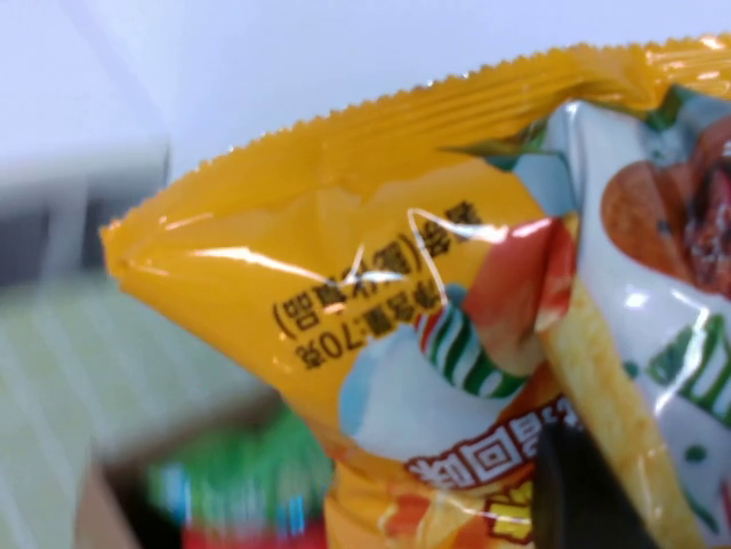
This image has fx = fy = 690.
**From this vantage point, how far off is the point at column 570, row 504 in m?**
0.089 meters.

**What's the range from the camera to the point at column 336, row 29 in m?**
0.492 meters.

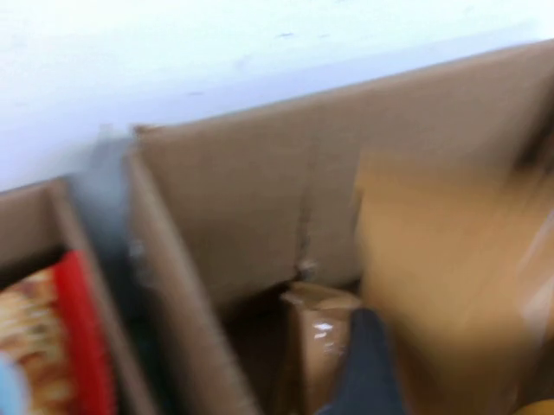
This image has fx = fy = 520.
**From this vantage point, how far off is the point at column 296, row 81 in m?**
0.293 meters.

**What's the range from the camera to the point at column 499, row 16 in m?**
0.334 meters.

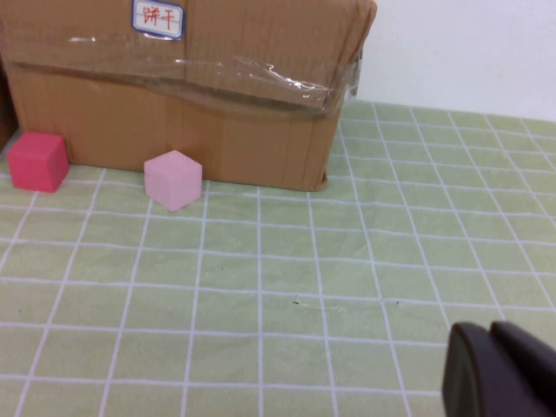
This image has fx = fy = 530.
**From this vantage point, how far off is the taped box at column 174, row 104 in m?**
0.462 meters.

**What's the range from the camera to the point at column 320, row 68 in m?**
0.437 meters.

